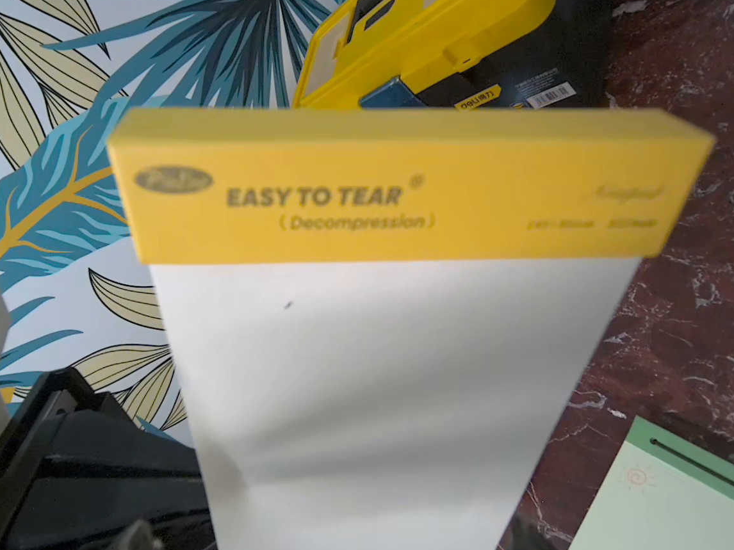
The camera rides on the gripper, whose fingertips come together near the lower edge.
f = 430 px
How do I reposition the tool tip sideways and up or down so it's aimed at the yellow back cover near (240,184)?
1.3 cm to the left, 7.3 cm up
